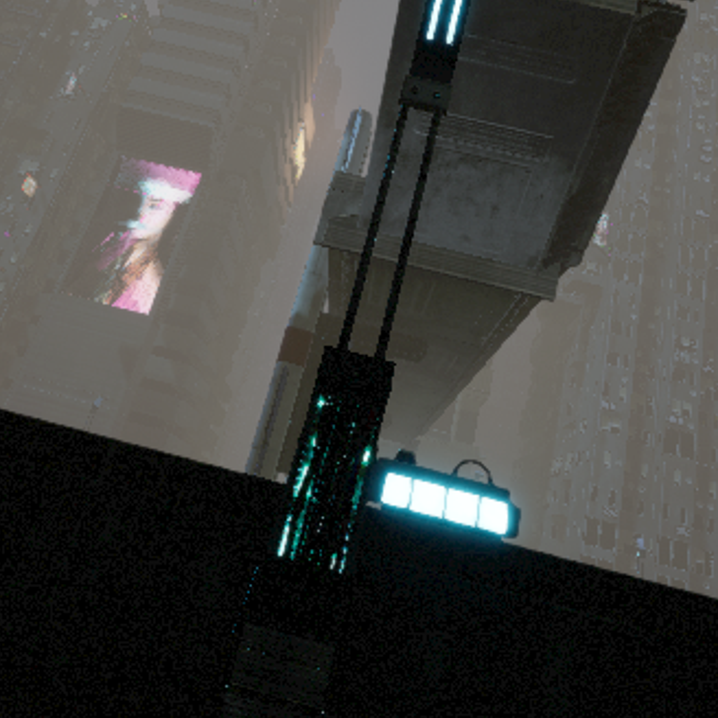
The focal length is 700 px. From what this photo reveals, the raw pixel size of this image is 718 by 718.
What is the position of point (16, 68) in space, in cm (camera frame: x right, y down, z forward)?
(-3410, -2874, 6583)

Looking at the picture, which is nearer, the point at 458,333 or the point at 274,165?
the point at 458,333

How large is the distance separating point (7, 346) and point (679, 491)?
62.9 metres

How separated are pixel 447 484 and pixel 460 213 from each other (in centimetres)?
999

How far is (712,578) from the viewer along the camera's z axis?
6202cm

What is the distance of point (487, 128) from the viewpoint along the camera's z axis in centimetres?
1369

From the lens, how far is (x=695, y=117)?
233 feet

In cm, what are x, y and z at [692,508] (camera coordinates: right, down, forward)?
(2806, 1224, 6178)

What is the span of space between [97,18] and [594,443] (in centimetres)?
6521

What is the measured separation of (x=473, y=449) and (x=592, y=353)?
14.5 m

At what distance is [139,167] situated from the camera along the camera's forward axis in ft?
244

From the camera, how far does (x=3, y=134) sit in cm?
6847

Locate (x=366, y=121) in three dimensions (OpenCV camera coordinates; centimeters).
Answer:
(26, -809, 2294)

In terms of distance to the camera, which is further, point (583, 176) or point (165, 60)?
point (165, 60)

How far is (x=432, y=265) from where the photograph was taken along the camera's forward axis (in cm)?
1577

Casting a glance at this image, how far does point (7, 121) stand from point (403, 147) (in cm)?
6615

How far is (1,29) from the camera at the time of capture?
6912 cm

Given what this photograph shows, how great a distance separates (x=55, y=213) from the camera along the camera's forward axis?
219ft

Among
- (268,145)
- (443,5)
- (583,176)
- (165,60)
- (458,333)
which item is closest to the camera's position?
(443,5)

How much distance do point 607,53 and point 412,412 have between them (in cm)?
2375

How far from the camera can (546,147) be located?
45.1 ft

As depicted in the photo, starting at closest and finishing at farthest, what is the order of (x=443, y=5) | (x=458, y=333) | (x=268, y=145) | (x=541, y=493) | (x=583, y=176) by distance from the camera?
1. (x=443, y=5)
2. (x=583, y=176)
3. (x=458, y=333)
4. (x=268, y=145)
5. (x=541, y=493)

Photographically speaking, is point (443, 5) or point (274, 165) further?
point (274, 165)
